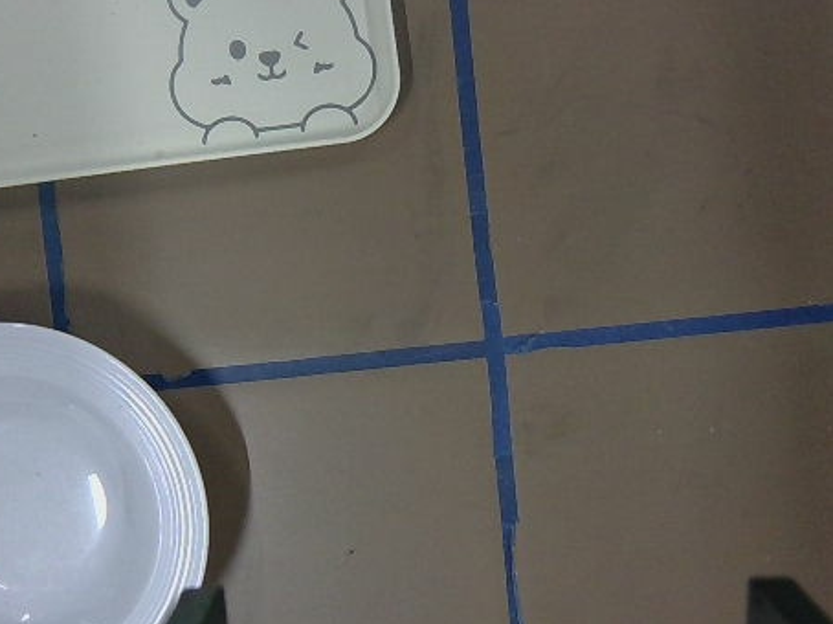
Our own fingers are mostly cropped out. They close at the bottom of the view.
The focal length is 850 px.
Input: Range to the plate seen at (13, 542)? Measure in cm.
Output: 49.5 cm from the camera.
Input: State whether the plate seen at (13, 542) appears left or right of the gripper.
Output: Left.
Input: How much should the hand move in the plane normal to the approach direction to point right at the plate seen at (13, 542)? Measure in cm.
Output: It's 24.8 cm to the left and 12.3 cm down in the gripper's frame.
